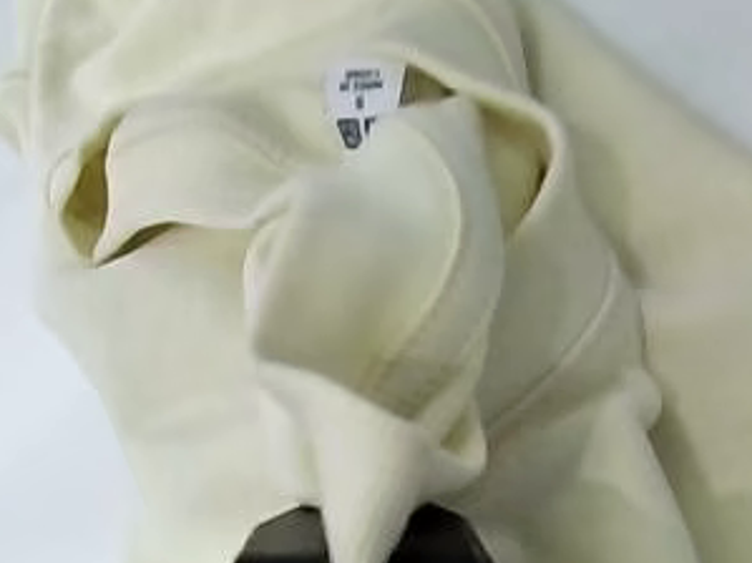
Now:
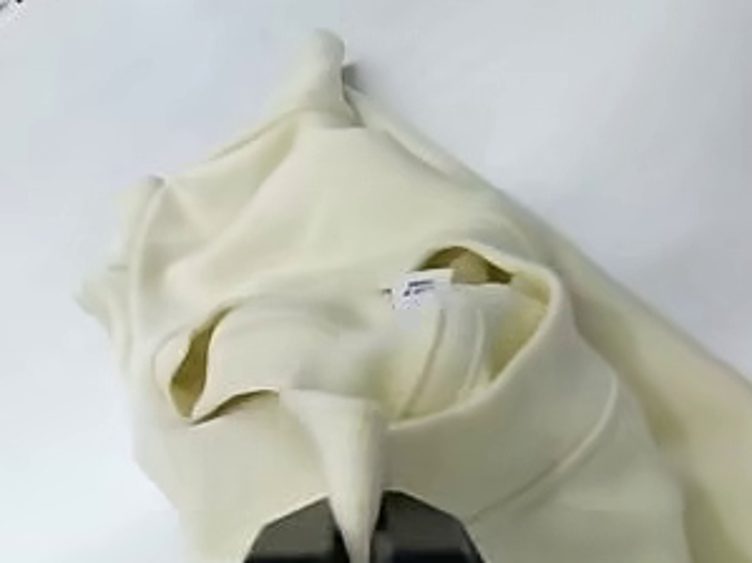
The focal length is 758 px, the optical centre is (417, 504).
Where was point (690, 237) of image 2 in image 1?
out of view
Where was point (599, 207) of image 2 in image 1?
out of view
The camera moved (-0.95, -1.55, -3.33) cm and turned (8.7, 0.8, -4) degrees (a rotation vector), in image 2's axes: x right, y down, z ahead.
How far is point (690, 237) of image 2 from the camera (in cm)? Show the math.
Match in image 1: out of view, so can't triangulate
Estimated depth ≈ 19.4 cm
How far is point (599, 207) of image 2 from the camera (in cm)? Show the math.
Match in image 1: out of view, so can't triangulate
Estimated depth ≈ 21.8 cm
